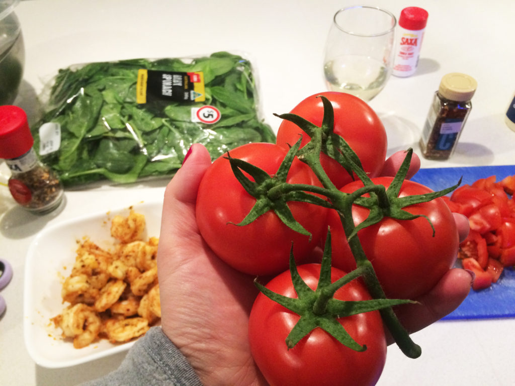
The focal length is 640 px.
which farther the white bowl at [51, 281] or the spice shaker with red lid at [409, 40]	the spice shaker with red lid
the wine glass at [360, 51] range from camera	68.1 cm
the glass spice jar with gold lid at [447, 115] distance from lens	65.2 cm
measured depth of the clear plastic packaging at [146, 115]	69.7 cm
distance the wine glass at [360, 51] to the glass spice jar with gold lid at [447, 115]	11.5 cm
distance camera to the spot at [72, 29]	85.3 cm
